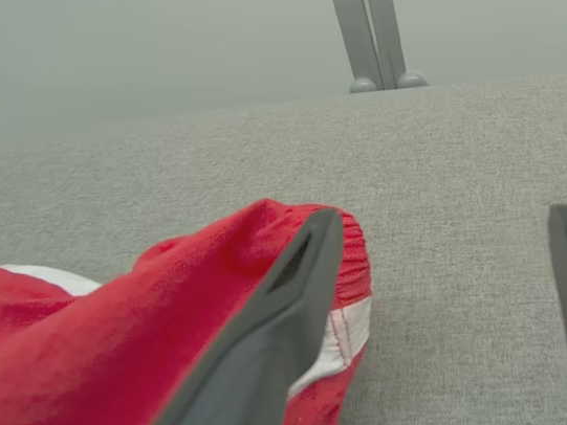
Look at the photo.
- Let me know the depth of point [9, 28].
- 32.4 inches
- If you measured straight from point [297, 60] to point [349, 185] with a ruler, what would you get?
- 18.3 inches
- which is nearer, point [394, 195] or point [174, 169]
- point [394, 195]
